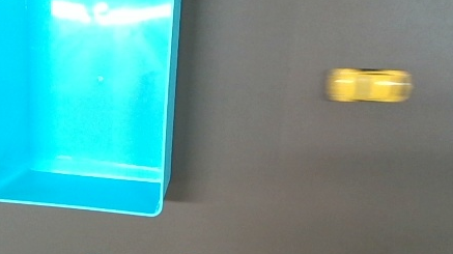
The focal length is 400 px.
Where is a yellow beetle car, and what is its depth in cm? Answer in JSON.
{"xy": [347, 84], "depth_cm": 58.0}
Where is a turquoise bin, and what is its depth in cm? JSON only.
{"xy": [76, 27], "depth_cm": 57.4}
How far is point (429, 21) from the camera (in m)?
0.575
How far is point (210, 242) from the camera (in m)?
0.640
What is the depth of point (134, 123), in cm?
60.2
